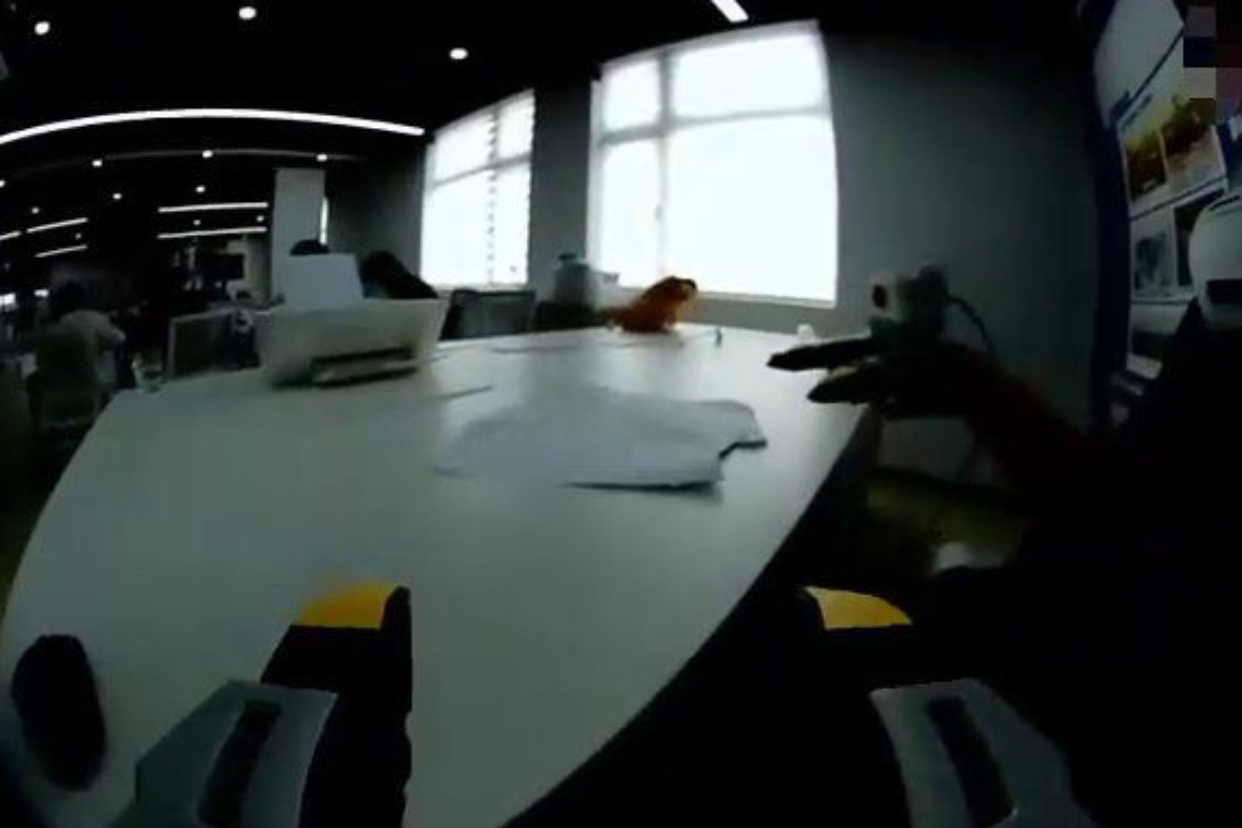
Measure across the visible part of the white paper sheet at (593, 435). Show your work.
Real span ~ 37.7 cm
Opposite edges: (461, 431), (764, 441)
Span in the image = sqrt((764 - 461)**2 + (441 - 431)**2) = 303 px
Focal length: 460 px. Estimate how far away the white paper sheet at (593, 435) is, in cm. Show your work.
Distance from the camera = focal length * real span / span in the image = 460 * 37.7 / 303 = 57.2 cm
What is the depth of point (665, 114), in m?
2.626
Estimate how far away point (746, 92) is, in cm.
225.5
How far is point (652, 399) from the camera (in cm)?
73.7
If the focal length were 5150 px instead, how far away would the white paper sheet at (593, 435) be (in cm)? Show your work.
Distance from the camera = focal length * real span / span in the image = 5150 * 37.7 / 303 = 640.8 cm
